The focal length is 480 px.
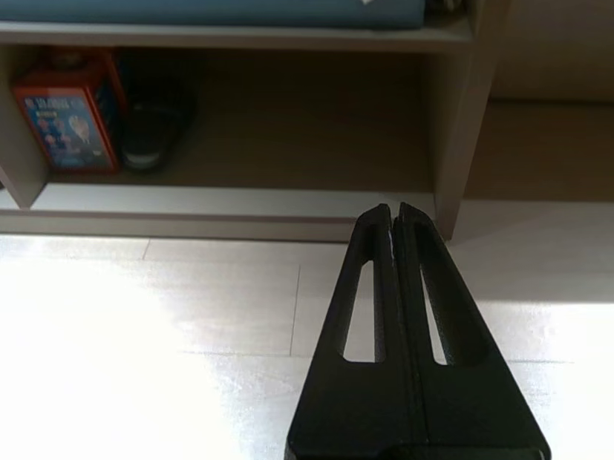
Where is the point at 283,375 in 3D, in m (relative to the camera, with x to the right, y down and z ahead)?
(-0.036, 0.238, 0.791)

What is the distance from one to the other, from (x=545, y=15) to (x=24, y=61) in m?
1.094

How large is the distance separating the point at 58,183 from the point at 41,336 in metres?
0.314

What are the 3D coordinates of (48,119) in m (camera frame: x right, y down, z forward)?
(-0.478, -0.205, 0.946)

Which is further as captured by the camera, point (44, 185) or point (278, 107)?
point (278, 107)

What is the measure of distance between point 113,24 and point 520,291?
0.798m

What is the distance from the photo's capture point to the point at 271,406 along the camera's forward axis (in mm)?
759

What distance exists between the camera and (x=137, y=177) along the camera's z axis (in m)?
1.016

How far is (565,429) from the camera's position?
0.701 meters

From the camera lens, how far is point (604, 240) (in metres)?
0.937

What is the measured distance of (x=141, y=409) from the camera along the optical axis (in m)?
0.769

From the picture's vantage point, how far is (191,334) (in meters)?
0.853

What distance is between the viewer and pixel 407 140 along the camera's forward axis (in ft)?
3.460

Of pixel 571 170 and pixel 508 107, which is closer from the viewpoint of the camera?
pixel 571 170

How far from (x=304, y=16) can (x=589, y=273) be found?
70.0 cm

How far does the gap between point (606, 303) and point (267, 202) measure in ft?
2.174

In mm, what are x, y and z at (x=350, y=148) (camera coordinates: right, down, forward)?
(97, -177, 1048)

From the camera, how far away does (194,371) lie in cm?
80.8

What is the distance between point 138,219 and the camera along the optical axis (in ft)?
3.175

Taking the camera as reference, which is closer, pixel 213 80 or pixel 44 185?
pixel 44 185

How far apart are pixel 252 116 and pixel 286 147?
0.143 m

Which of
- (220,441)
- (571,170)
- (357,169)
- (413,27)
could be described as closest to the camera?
(413,27)

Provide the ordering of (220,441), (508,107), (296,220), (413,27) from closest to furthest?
(413,27) < (220,441) < (296,220) < (508,107)
